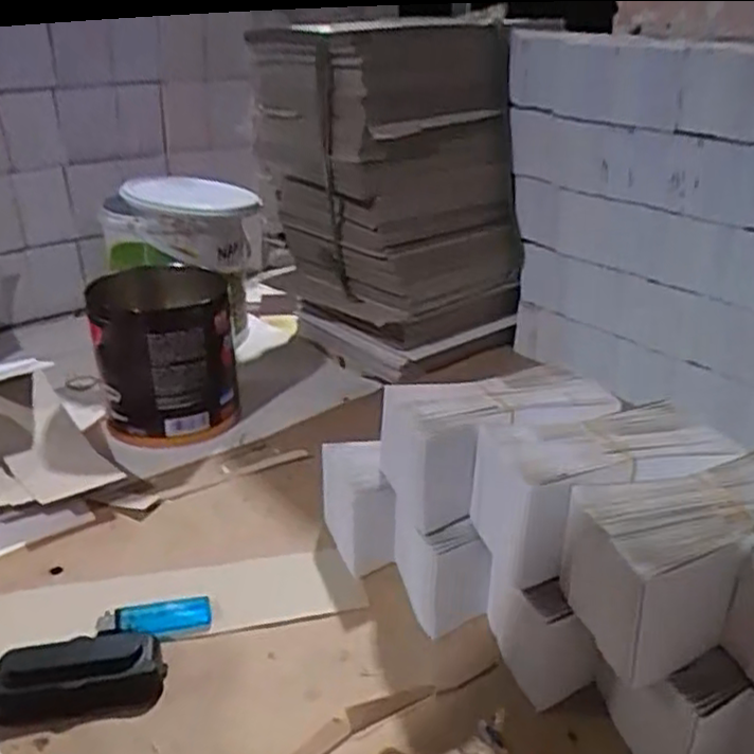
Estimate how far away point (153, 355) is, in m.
0.741
